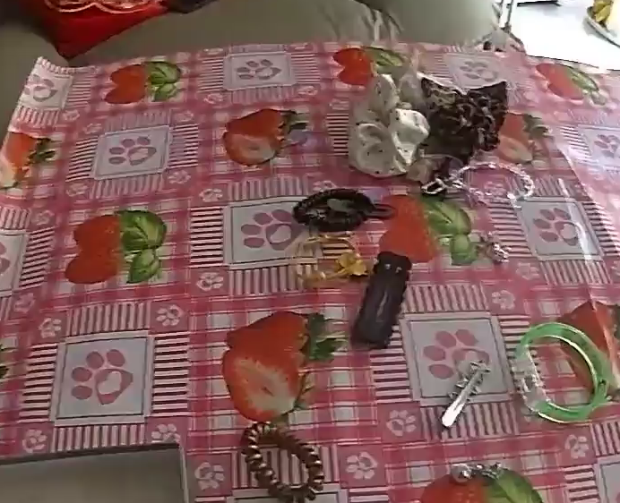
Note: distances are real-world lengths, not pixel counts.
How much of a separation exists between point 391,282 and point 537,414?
0.473 ft

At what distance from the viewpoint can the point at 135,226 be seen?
454 mm

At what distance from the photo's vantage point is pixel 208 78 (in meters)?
0.595

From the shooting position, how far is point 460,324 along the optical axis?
0.399 metres

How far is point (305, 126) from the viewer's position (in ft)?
1.760

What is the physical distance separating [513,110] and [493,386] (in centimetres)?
33.8

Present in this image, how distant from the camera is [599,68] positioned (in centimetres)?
65.8

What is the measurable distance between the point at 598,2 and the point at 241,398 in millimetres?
2402

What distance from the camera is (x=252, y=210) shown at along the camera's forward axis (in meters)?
0.464

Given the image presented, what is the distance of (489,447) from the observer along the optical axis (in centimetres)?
34.0

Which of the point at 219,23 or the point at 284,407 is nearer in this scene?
the point at 284,407

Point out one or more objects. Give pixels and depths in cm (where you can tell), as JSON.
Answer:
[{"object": "yellow ring", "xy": [325, 257]}, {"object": "green bangle", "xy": [563, 373]}, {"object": "black barrette", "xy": [379, 302], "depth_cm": 40.1}]

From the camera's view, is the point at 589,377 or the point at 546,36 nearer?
the point at 589,377

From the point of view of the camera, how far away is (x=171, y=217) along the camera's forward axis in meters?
0.461

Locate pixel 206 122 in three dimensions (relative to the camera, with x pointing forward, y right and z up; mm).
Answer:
(545, -100, 134)

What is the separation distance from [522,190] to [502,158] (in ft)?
0.143

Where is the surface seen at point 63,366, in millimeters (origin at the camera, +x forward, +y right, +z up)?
(371, -181, -79)

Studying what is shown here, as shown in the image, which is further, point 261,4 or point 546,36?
point 546,36
